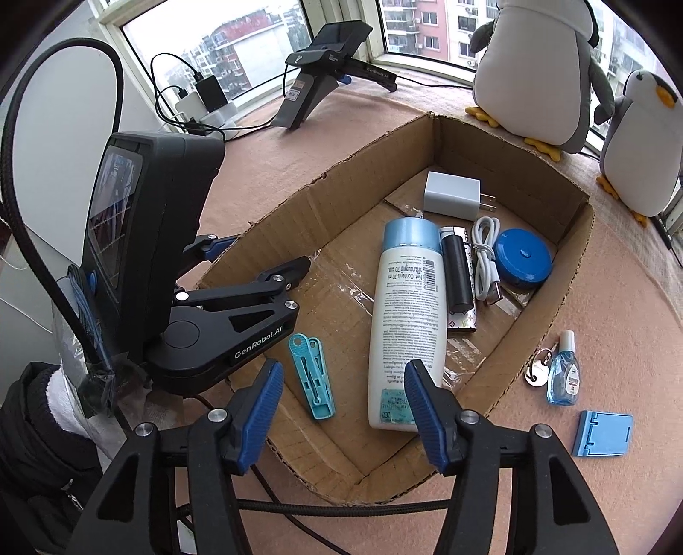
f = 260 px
[request] I want to know how far point x=120, y=257 is from the camera.
[reply] 6.3 centimeters
[request] is point x=310, y=93 further away than 10 centimeters from cam
[reply] yes
[request] I'd like the distance from the camera to point x=410, y=425.
[reply] 12.7 centimeters
[request] Is point x=291, y=327 nearer to the camera than point x=493, y=398, or the other way round?
[reply] point x=493, y=398
[request] Depth to point x=318, y=407, please.
[reply] 15.7 centimeters
[request] So how far is point x=120, y=257 from point x=410, y=425?
[reply] 15.1 centimeters
